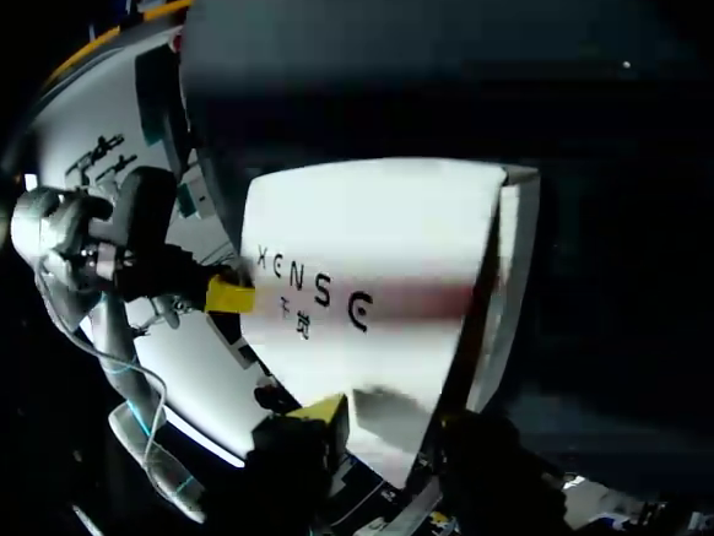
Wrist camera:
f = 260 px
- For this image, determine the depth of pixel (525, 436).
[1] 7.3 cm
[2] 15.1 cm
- 2
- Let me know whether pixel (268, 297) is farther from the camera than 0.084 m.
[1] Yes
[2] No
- 1
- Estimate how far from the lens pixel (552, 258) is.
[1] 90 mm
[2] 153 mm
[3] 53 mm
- 1
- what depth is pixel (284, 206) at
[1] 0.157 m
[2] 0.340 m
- 1
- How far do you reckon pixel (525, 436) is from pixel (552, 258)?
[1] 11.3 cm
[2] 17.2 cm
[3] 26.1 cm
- 2
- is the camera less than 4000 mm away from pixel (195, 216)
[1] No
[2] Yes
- 2
